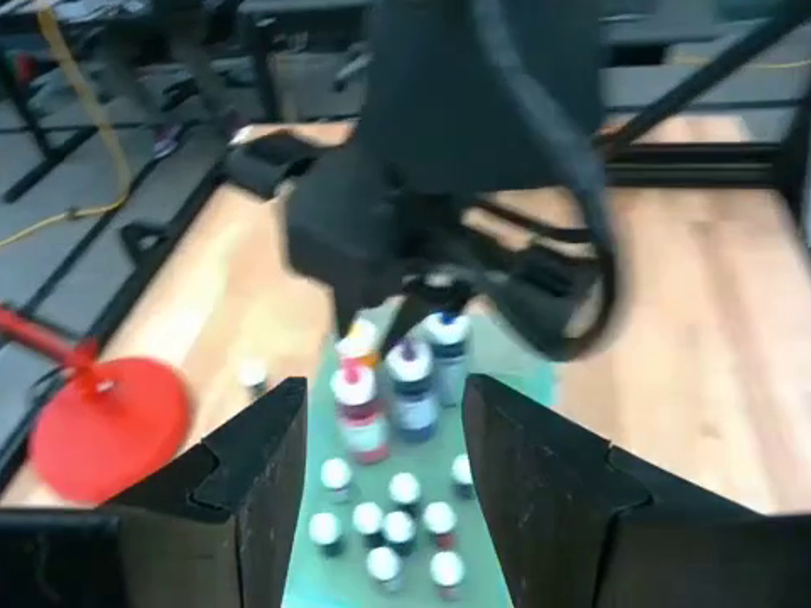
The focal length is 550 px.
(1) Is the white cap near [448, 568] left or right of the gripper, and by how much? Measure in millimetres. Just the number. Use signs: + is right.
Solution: 60
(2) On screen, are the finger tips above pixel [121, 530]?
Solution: yes
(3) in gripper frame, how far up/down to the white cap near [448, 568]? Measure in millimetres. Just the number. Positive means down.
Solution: 224
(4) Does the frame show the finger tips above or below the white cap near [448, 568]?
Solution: above
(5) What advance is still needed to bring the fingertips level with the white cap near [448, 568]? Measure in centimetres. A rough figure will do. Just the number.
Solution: 18
